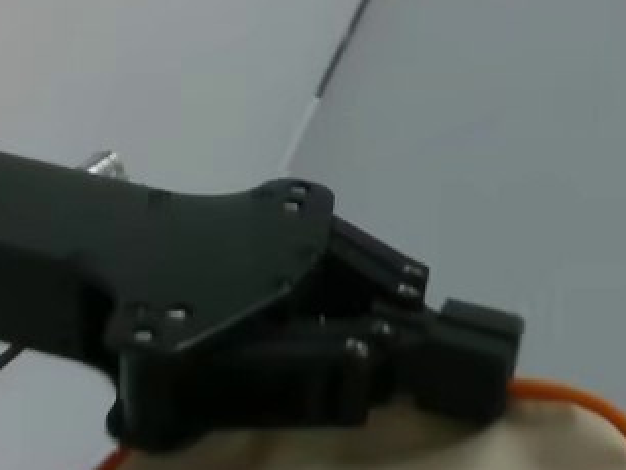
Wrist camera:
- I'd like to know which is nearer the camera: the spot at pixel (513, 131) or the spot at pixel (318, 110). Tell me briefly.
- The spot at pixel (513, 131), I think.
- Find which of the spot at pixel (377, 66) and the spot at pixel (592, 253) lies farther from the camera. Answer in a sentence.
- The spot at pixel (377, 66) is more distant.
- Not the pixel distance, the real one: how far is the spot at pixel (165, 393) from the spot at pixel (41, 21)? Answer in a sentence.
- It's about 0.652 m.
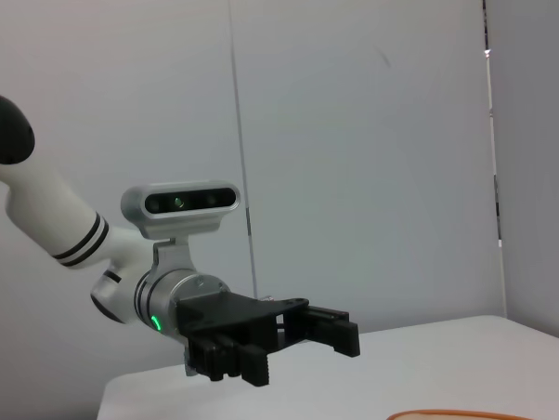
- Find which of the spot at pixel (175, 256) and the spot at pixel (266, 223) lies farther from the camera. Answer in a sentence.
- The spot at pixel (266, 223) is more distant.
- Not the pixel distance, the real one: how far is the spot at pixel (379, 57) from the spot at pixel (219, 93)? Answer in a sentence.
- It's about 0.267 m.
